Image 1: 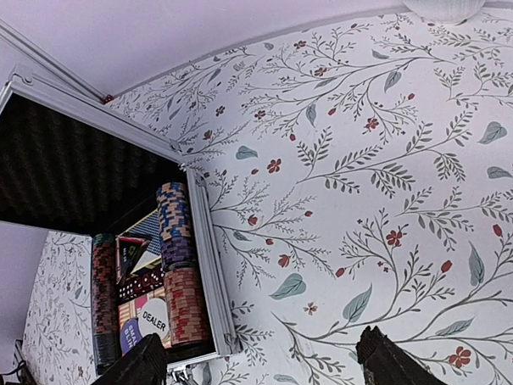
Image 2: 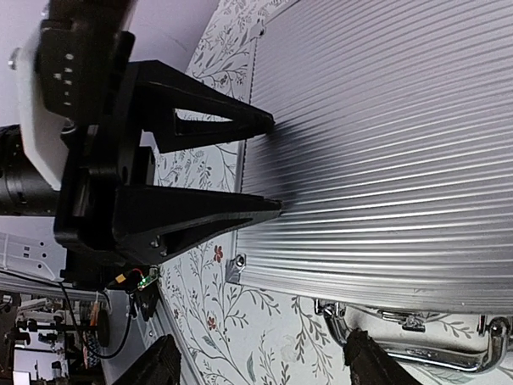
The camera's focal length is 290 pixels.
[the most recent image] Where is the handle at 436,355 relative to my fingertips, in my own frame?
Travel 9.4 centimetres right, 3.9 centimetres down and 1.1 centimetres forward.
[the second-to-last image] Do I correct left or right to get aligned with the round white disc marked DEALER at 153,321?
Left, that's it.
